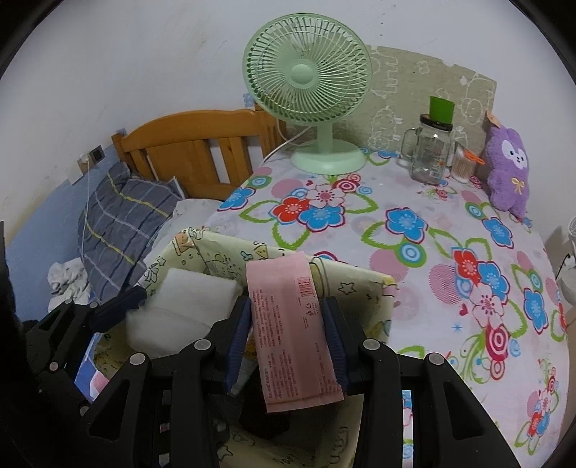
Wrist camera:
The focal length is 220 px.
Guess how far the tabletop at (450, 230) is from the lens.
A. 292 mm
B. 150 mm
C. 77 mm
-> A
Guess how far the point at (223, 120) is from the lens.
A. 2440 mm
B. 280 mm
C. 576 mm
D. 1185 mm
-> C
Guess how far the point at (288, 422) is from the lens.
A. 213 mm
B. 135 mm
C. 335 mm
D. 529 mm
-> B
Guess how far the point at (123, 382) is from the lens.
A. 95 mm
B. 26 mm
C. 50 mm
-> C
